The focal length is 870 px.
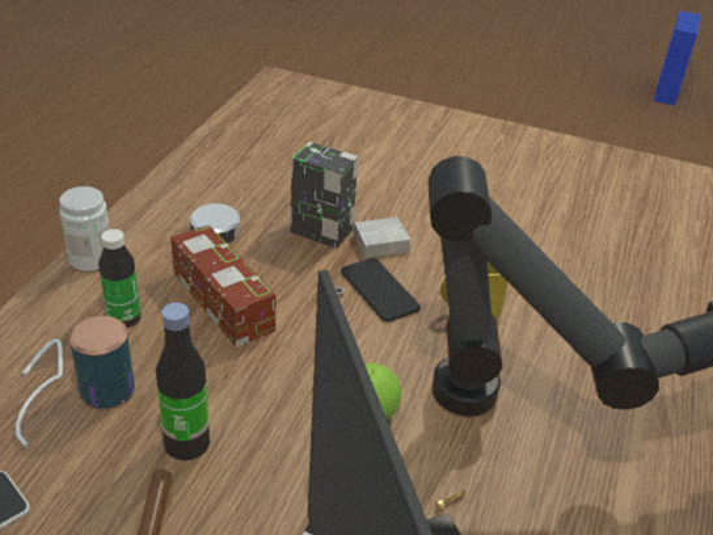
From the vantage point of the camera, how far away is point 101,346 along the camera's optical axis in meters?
1.118

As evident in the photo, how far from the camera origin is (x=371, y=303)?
137.5cm

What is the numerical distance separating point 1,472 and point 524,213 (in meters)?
0.994

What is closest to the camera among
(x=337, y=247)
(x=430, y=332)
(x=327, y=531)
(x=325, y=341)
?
(x=325, y=341)

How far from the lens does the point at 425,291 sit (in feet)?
4.655

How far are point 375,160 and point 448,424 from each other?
0.690m

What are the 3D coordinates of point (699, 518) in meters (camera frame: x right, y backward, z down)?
(0.435, -1.100, 0.318)

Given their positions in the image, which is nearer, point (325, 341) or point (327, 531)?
point (325, 341)

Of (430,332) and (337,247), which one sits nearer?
(430,332)

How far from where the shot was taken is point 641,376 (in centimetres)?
101.1

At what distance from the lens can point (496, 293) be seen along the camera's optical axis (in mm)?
1336

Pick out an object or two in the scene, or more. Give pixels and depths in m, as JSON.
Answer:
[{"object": "can", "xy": [102, 362], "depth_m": 1.123}, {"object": "jar", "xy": [84, 226], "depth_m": 1.345}, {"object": "box", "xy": [223, 285], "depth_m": 1.285}]

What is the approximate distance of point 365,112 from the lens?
1.885 metres

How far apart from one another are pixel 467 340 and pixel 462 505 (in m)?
0.211

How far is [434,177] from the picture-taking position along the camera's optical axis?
1.040 metres

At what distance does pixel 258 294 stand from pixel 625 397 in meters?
0.536

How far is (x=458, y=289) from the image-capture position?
3.593 ft

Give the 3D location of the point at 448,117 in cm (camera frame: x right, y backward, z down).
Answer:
(20.2, -189.0, -32.7)
